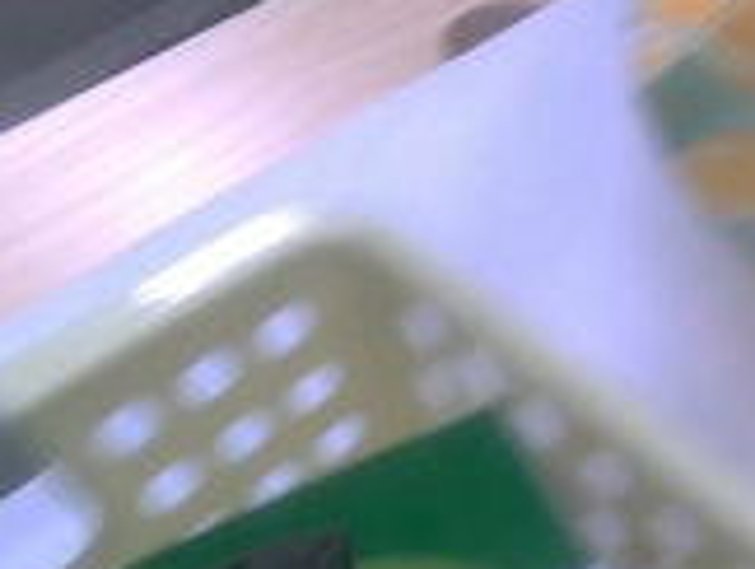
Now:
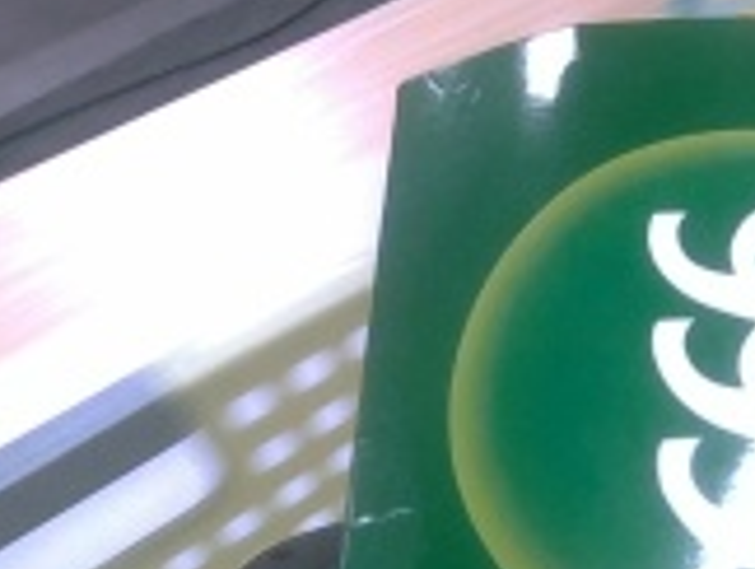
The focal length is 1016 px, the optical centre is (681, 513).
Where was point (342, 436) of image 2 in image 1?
[262, 461]
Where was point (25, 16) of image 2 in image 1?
out of view
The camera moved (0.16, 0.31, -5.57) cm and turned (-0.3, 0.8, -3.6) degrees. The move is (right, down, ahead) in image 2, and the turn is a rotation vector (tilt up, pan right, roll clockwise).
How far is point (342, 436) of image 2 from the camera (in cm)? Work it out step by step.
In image 1: (262, 461)
Lens distortion: small
Without the rotation = (262, 461) rotated by (0.3, -0.8, 3.6) degrees = (249, 429)
Disparity in x = 249 - 342 = -93 px
Pixels from centre = 249 - 681 = -432 px
Depth = (focal length * move right - pixels from centre * move ahead) / disparity = (1016 * 0.16 - (-432) * (-5.57)) / (-93) = (162.56 - 2406.24) / (-93) = -2243.68 / (-93) = 24.1 cm
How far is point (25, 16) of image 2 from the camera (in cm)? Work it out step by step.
In image 1: out of view, so can't triangulate
Estimated depth: about 141.0 cm
